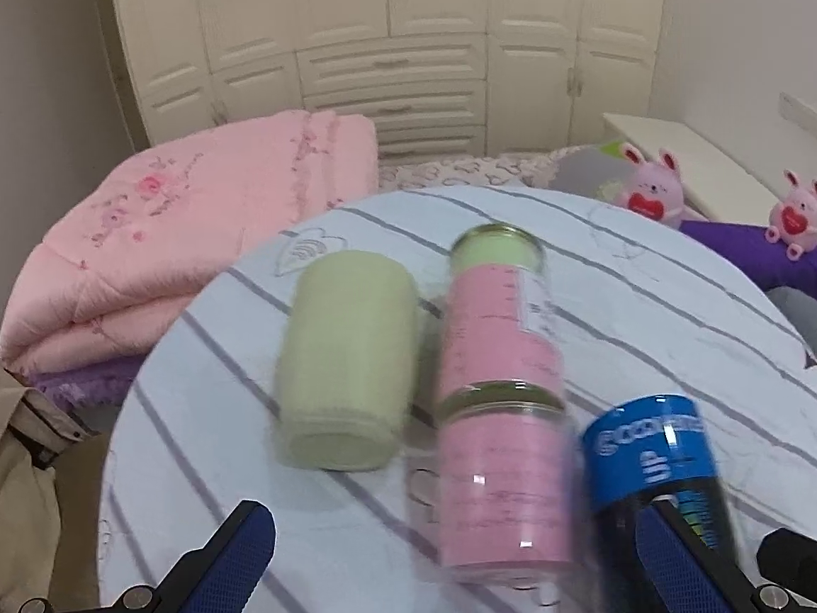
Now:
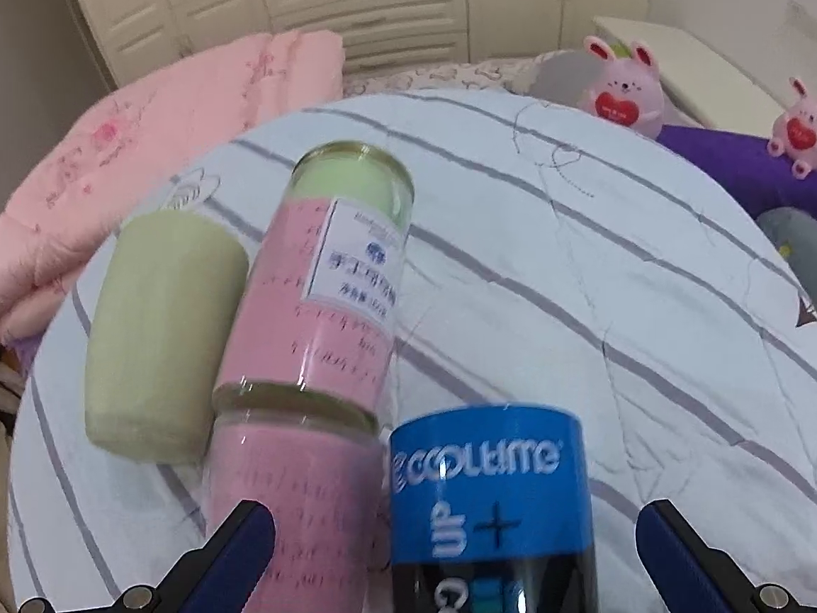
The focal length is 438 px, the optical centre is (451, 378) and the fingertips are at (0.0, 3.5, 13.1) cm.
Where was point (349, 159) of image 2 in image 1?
[505, 238]
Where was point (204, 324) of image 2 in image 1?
[404, 349]
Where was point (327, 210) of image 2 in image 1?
[517, 272]
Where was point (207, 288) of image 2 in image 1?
[404, 320]
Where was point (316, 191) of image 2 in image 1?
[495, 259]
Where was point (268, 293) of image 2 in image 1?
[489, 324]
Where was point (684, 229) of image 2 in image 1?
[722, 304]
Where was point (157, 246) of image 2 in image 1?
[364, 281]
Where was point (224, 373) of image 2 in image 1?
[452, 381]
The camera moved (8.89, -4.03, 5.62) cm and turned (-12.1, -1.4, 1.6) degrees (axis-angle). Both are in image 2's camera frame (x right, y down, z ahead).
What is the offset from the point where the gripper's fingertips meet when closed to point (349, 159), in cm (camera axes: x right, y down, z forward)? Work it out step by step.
Match in image 1: (505, 238)
Lens distortion: too large to triangulate
Estimated depth ≈ 18.5 cm
Right of the camera ≈ -4.8 cm
Down from the camera ≈ -10.4 cm
Offset = (right, down, depth) - fingertips = (-4.8, -10.4, 18.5) - (0.0, 3.5, 13.1) = (-4.8, -13.9, 5.4) cm
Is that point where the fingertips would close? no
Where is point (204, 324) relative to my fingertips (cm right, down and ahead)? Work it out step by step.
Match in image 1: (404, 349)
Lens distortion: too large to triangulate
Estimated depth ≈ 16.9 cm
Right of the camera ≈ -10.9 cm
Down from the camera ≈ -2.4 cm
Offset = (right, down, depth) - fingertips = (-10.9, -2.4, 16.9) - (0.0, 3.5, 13.1) = (-10.9, -5.9, 3.8) cm
Is that point where the fingertips would close? no
